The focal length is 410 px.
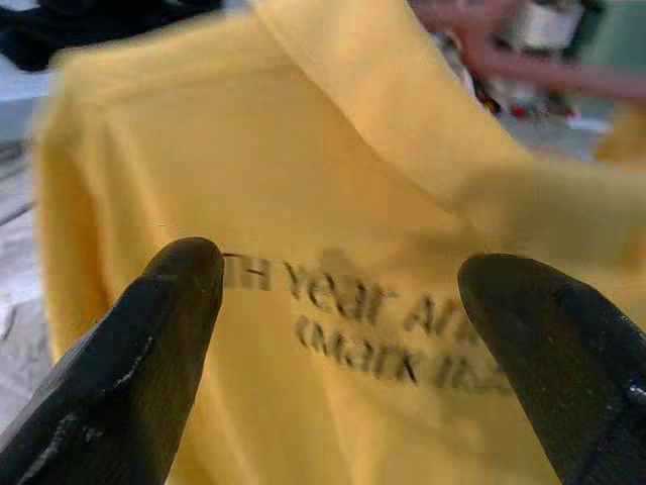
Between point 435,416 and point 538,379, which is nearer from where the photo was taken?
point 538,379

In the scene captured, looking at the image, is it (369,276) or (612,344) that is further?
(369,276)

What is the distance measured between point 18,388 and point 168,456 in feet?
3.480

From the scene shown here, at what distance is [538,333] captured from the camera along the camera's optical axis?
0.240 feet

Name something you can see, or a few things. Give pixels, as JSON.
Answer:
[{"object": "printed cloth", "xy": [304, 182]}]

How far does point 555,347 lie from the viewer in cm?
6.9

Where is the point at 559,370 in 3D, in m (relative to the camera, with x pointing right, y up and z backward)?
(0.038, -0.021, -0.067)

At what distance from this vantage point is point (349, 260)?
0.567 ft

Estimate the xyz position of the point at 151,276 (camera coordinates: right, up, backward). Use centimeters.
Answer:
(-3.2, -0.7, -7.6)

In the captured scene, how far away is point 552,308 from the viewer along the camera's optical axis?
0.072 meters

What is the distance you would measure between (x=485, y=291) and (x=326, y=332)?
4.56 inches

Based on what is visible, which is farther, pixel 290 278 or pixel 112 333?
pixel 290 278

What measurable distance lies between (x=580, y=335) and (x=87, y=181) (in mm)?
168

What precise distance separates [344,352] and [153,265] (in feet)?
0.430

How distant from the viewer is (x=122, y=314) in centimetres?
6.6

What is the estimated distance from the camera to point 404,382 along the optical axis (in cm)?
17.2

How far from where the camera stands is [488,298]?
9.0 cm

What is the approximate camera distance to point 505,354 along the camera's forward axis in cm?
8.3
